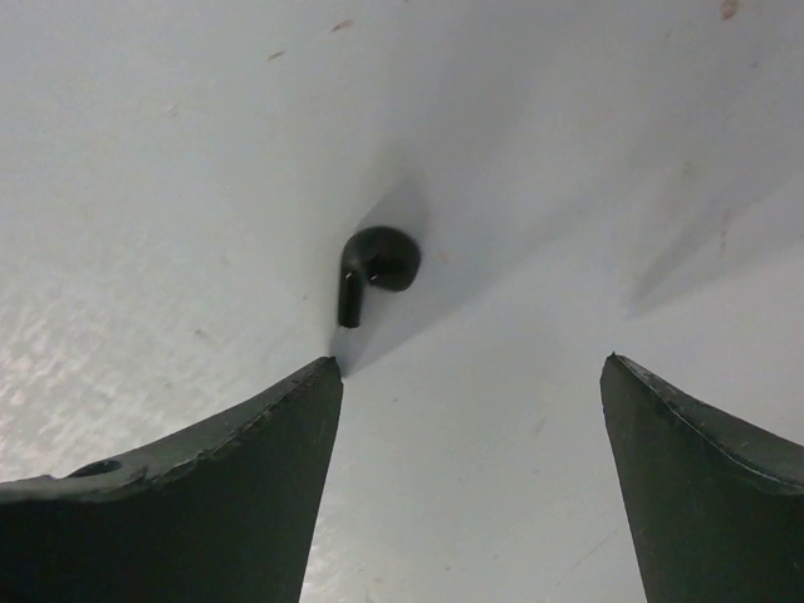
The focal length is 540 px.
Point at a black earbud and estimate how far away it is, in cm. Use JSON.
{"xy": [380, 254], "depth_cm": 13.0}
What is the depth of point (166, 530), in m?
0.065
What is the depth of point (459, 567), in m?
0.208
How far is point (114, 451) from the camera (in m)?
0.152
